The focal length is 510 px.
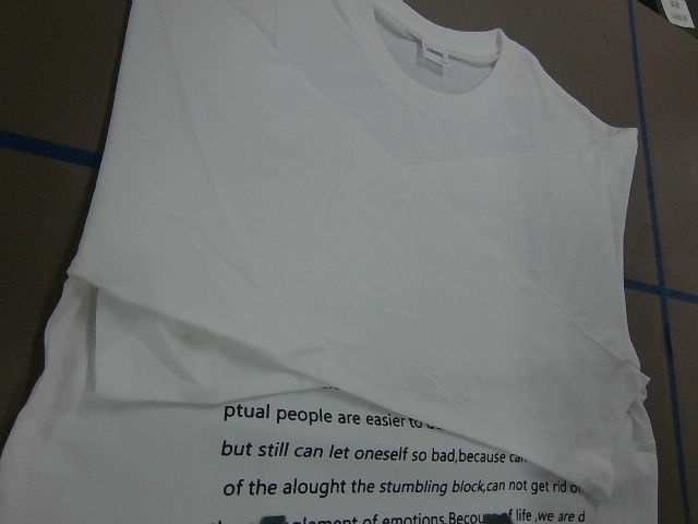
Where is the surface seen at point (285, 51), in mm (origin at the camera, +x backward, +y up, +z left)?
(-387, 163, 49)

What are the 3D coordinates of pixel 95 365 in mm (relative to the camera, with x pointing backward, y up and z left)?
(-279, -55, 140)

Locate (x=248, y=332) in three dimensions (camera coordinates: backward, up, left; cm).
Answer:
(-32.4, -4.3, 6.5)

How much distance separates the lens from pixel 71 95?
306mm

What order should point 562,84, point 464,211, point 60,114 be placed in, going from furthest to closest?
1. point 562,84
2. point 464,211
3. point 60,114

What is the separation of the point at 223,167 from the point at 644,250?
46.6 cm

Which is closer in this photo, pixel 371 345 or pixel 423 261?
pixel 371 345

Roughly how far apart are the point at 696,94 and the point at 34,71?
2.592 feet

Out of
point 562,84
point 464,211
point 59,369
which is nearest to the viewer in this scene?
point 59,369

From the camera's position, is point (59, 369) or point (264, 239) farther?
point (264, 239)

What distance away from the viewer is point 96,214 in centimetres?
29.6

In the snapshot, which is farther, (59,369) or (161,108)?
(161,108)

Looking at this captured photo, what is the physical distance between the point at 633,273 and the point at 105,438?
0.52 m

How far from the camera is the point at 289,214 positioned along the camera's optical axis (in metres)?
0.36

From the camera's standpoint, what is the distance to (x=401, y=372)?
0.37 m

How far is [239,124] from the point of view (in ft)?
1.17

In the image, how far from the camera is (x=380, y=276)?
0.38 metres

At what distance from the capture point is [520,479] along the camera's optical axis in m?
0.41

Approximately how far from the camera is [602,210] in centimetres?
52.2

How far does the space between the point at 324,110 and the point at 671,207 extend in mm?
459

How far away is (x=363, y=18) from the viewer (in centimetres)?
43.2

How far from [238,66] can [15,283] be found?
8.06 inches

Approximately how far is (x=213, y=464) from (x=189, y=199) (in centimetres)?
16.4
